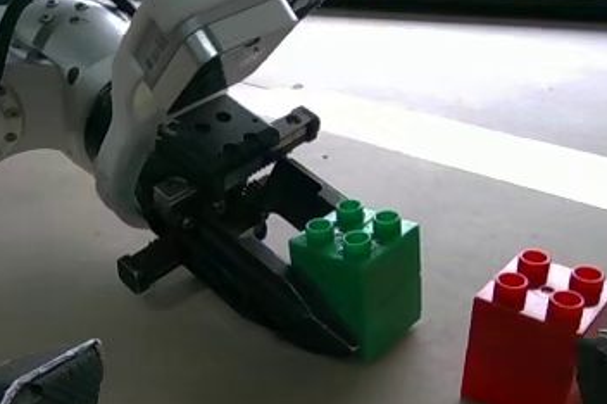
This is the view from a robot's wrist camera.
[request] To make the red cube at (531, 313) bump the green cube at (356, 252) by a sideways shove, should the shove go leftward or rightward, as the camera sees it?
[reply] leftward
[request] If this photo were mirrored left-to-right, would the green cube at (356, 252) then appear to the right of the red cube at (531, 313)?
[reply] yes
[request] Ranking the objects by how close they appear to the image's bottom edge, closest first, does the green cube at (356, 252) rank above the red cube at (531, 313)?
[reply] no
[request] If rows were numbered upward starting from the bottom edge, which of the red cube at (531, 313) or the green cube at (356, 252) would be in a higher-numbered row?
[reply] the green cube
